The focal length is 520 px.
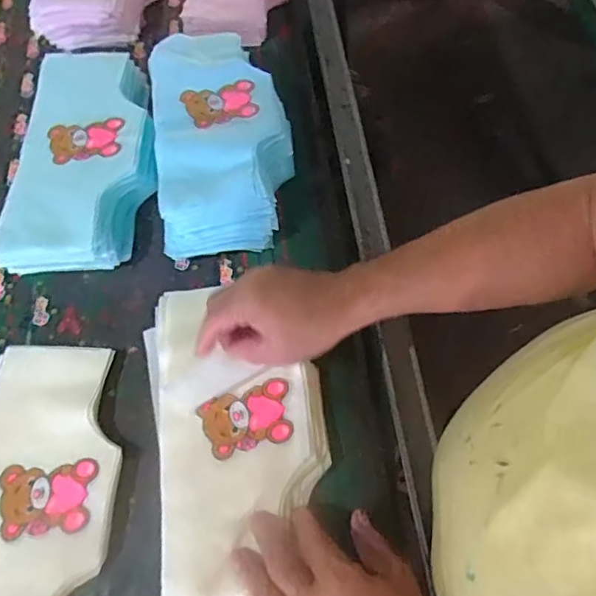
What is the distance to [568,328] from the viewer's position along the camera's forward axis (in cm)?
41.0

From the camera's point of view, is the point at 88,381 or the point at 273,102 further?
the point at 273,102

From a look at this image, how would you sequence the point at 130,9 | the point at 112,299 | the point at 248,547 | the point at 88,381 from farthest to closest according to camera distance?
the point at 130,9, the point at 112,299, the point at 88,381, the point at 248,547

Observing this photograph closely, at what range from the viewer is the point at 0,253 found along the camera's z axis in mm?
598

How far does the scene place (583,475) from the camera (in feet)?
0.95

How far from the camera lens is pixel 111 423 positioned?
55.7 centimetres

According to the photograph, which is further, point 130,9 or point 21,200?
point 130,9

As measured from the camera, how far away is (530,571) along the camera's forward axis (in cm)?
31.6

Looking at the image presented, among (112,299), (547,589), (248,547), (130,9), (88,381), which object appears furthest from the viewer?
(130,9)

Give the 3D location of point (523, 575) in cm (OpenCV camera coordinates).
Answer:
(13.7, 16.6, 32.1)

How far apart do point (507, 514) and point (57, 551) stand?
1.278ft

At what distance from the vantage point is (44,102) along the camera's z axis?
0.67 metres

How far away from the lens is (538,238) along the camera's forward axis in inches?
16.44

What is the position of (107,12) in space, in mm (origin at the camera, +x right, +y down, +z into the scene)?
(-263, -401, 733)

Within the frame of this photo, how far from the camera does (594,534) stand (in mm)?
277

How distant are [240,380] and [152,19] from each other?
598mm

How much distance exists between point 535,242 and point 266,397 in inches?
11.54

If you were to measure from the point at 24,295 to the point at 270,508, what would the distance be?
364 mm

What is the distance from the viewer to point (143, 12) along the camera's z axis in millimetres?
797

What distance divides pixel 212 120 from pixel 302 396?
33.5 centimetres

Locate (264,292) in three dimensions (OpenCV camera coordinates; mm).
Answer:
(-26, -7, 452)

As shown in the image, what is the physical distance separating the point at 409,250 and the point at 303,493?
24.2 cm
